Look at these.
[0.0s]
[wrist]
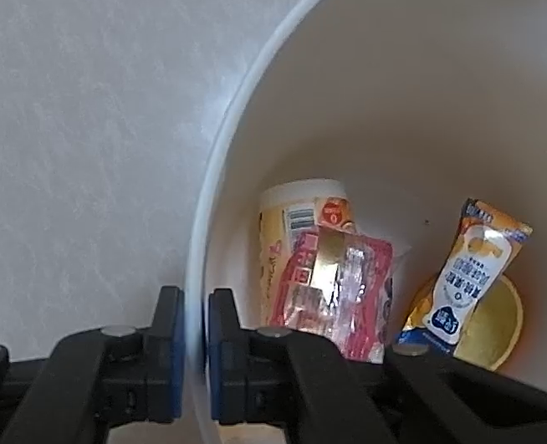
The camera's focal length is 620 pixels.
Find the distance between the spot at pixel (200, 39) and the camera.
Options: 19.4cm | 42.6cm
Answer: 42.6cm
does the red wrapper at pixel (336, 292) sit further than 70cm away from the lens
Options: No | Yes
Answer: No
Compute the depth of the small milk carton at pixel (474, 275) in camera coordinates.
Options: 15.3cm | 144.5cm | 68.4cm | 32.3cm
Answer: 32.3cm
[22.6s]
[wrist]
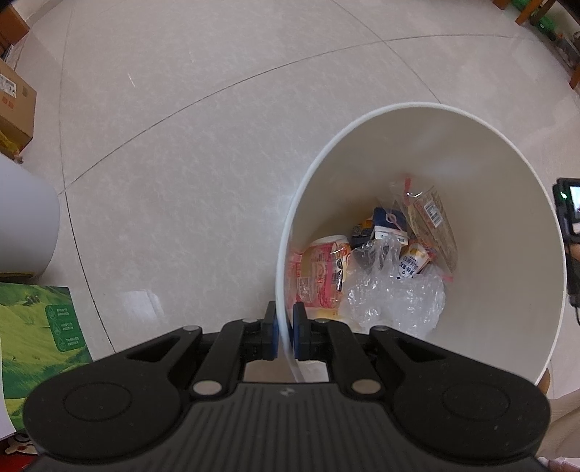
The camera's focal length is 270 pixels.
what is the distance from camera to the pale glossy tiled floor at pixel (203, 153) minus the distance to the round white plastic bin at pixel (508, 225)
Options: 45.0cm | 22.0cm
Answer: 22.0cm
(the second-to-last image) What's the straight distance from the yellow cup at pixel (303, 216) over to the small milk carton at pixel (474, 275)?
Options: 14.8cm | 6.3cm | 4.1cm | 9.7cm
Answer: 9.7cm
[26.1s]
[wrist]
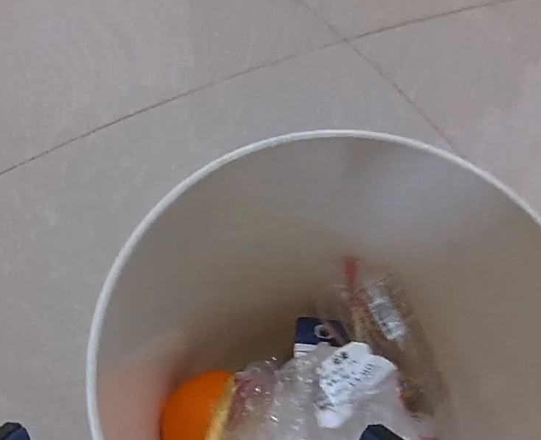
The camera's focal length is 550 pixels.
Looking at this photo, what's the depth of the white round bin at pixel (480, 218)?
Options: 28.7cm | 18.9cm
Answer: 28.7cm
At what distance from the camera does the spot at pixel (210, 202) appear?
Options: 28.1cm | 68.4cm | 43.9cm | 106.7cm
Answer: 28.1cm
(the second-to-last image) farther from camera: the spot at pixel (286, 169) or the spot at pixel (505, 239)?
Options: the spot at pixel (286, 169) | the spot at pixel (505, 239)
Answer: the spot at pixel (286, 169)
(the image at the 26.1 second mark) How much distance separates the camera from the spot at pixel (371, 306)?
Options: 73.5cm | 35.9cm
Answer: 35.9cm
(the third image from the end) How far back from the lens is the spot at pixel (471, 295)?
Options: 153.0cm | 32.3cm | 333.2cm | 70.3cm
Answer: 32.3cm
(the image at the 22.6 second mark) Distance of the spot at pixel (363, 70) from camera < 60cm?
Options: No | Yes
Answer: Yes
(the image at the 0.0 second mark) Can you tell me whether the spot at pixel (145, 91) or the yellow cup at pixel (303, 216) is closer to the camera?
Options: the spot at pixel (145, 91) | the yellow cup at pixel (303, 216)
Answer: the yellow cup at pixel (303, 216)
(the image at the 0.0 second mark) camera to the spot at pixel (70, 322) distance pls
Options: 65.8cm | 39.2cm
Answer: 39.2cm
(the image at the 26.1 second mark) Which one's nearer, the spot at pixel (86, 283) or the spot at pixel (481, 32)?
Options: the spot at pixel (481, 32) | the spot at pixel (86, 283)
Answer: the spot at pixel (86, 283)
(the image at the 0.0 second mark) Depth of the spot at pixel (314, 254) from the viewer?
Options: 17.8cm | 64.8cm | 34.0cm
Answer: 34.0cm
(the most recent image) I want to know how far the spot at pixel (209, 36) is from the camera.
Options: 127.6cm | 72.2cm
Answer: 72.2cm
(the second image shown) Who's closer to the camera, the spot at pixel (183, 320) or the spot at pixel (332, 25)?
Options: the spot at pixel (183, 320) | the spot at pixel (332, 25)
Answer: the spot at pixel (183, 320)
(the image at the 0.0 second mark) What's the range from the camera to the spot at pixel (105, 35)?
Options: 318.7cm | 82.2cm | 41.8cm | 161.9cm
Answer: 41.8cm
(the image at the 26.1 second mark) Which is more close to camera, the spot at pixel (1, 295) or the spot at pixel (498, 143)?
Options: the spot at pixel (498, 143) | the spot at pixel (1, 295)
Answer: the spot at pixel (1, 295)
